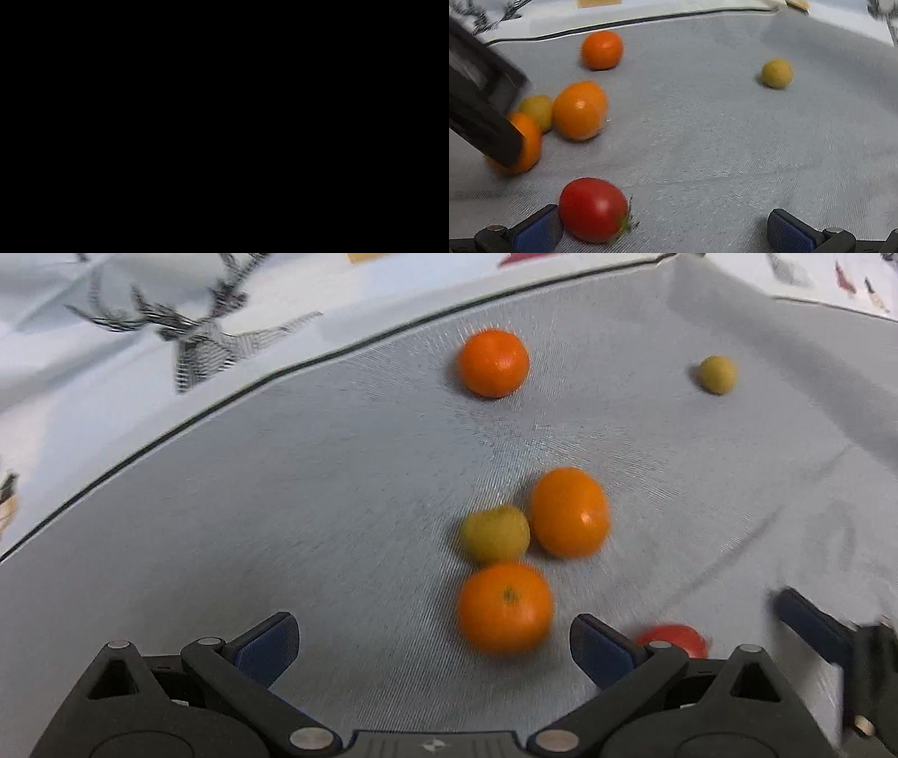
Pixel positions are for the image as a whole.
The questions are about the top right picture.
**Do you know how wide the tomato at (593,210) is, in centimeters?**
3.4 cm

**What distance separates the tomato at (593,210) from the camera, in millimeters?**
134 mm

